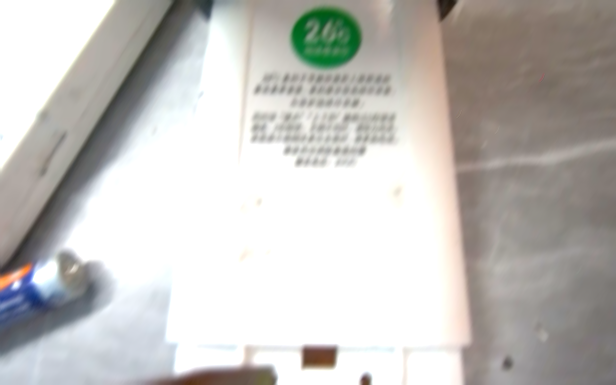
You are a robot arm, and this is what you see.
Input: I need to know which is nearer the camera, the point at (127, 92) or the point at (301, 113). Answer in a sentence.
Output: From the camera's viewpoint, the closer of the point at (127, 92) and the point at (301, 113) is the point at (301, 113).
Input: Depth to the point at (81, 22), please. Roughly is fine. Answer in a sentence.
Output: From the viewpoint of this photo, the point at (81, 22) is 9 cm away.
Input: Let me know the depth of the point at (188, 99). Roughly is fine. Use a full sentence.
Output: The distance from the camera to the point at (188, 99) comes out to 10 cm.
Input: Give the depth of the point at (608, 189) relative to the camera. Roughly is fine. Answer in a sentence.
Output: Along the camera's viewing axis, the point at (608, 189) is 8 cm out.
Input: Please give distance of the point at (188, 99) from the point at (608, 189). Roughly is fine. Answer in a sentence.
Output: A string stretched from the point at (188, 99) to the point at (608, 189) would measure 11 cm.
